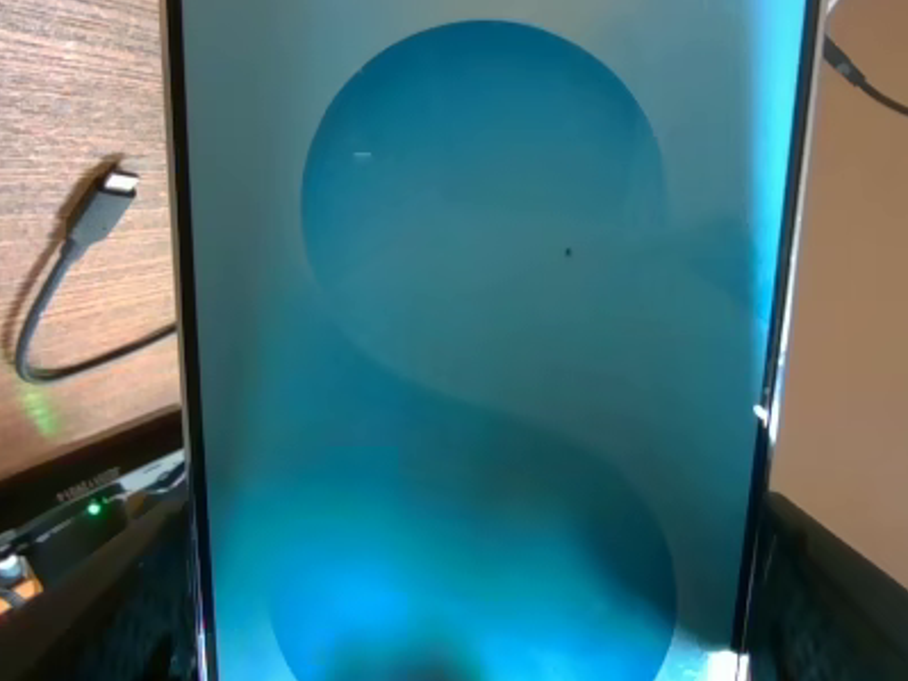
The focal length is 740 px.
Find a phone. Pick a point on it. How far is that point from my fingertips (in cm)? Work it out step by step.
Where the fingertips would meet: at (465, 536), depth ≈ 9.5 cm
Phone: at (488, 46), depth ≈ 8.1 cm
Ahead = object depth - fingertip depth = 8.1 - 9.5 = -1.4 cm
Right of the fingertips ≈ 0.3 cm
Down from the fingertips ≈ -5.9 cm
Total distance = √(ahead² + right² + down²) = √((-1.4)² + 0.3² + (-5.9)²) = 6.1 cm
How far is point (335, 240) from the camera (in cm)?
8.6
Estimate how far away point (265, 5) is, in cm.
8.1
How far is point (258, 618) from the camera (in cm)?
9.5
